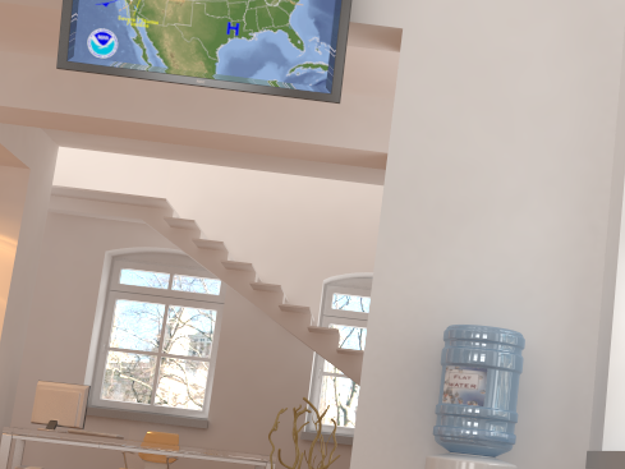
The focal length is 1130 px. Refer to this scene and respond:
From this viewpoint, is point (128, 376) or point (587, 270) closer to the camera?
point (587, 270)

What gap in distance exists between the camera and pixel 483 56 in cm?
567

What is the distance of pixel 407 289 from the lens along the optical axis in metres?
5.47

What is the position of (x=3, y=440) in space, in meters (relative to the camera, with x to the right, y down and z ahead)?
(-2.50, 1.68, 9.48)

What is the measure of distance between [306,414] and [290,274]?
1.48 meters

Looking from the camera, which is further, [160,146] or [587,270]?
[160,146]

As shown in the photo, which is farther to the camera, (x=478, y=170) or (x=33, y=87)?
(x=33, y=87)

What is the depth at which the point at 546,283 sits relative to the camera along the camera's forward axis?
214 inches

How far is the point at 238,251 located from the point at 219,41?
21.5 ft

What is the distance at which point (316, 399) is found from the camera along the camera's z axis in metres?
12.1

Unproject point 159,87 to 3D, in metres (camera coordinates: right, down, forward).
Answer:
(-1.09, -1.05, 8.28)

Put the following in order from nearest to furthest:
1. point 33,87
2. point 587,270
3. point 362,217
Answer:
point 587,270 < point 33,87 < point 362,217

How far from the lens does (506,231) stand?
18.0 feet

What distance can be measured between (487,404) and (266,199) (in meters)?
7.41

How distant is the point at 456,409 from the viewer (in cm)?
495

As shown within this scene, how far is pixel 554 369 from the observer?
536 centimetres

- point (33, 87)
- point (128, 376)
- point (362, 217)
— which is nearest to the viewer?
point (33, 87)

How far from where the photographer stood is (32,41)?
806 cm

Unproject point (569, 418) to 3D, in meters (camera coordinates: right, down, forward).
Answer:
(1.23, 0.88, 5.32)

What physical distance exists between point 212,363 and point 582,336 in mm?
7244

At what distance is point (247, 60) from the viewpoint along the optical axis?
18.4 ft

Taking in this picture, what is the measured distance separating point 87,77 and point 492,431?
182 inches

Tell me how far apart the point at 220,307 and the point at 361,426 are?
7.04m
